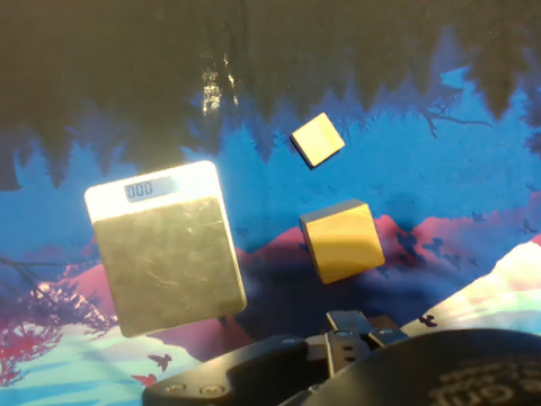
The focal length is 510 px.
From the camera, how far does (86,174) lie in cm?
41.1

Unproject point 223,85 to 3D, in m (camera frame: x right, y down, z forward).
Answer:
(-0.038, -0.095, 0.411)

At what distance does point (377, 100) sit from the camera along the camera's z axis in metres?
0.420

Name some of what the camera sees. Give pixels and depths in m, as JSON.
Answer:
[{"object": "scale", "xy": [167, 248], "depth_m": 0.405}, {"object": "block", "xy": [345, 239], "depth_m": 0.378}]

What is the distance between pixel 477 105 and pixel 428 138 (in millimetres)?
48

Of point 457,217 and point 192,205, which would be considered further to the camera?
point 457,217

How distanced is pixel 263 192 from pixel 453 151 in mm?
162

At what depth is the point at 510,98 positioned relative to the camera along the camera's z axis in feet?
1.399

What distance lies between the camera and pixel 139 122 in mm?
409

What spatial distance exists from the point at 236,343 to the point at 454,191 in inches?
8.84

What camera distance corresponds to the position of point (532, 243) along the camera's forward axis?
1.442 ft

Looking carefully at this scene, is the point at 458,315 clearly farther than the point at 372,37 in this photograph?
Yes

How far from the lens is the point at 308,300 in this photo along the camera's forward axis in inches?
17.01

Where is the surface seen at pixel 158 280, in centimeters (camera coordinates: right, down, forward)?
(-9.0, 6.2, 40.7)

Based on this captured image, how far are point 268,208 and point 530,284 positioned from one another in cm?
23.5

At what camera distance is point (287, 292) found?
16.93 inches

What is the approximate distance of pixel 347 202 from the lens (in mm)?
418
